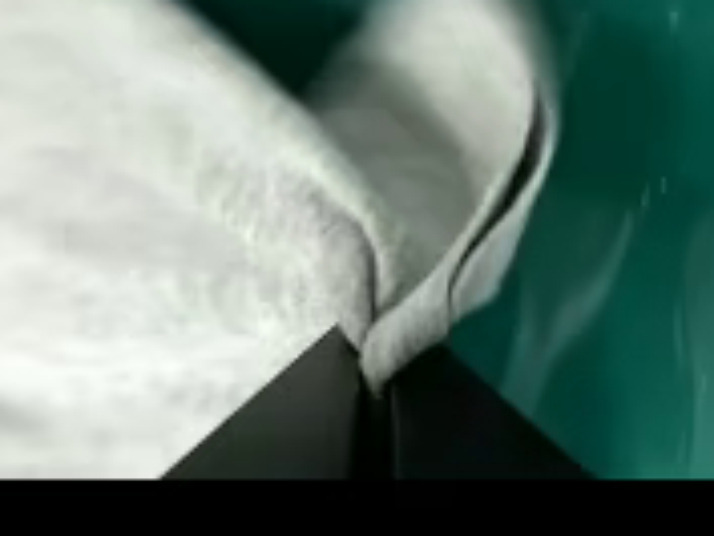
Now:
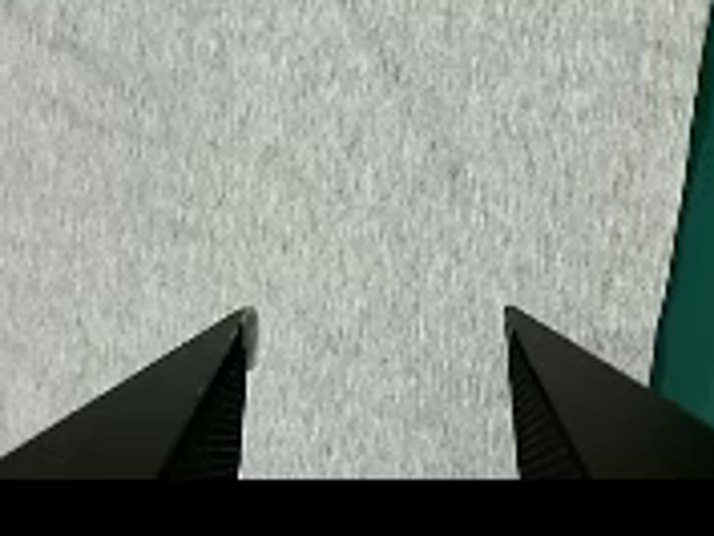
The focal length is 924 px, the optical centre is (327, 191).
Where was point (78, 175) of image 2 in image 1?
out of view
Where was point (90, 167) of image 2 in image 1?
out of view
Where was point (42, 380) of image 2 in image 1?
out of view
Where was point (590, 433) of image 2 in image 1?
on the gripper
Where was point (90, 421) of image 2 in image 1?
on the gripper
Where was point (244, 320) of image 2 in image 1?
on the gripper
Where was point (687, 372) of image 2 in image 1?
out of view
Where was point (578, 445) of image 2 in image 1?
on the gripper
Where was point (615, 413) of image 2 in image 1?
on the gripper
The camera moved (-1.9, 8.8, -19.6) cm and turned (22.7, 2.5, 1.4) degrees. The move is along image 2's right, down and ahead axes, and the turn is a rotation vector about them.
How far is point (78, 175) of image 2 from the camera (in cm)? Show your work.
Same point in image 1: out of view, so can't triangulate
Estimated depth ≈ 39.9 cm
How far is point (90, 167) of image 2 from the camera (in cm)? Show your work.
Same point in image 1: out of view, so can't triangulate
Estimated depth ≈ 39.7 cm
